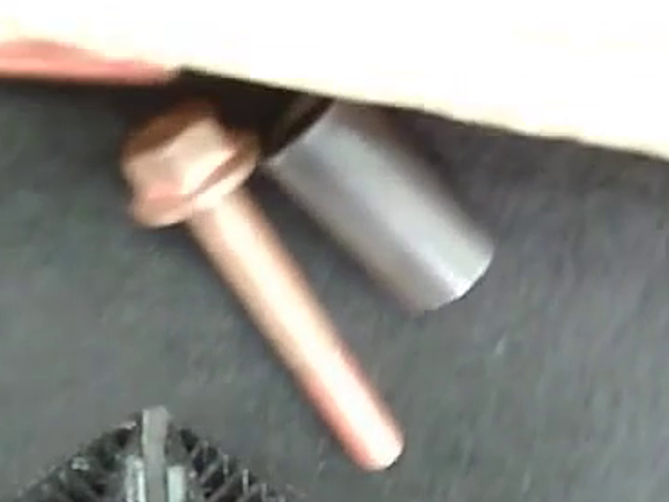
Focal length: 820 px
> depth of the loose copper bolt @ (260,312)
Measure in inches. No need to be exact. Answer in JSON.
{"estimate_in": 5}
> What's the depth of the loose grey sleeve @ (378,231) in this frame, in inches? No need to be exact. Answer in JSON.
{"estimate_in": 5}
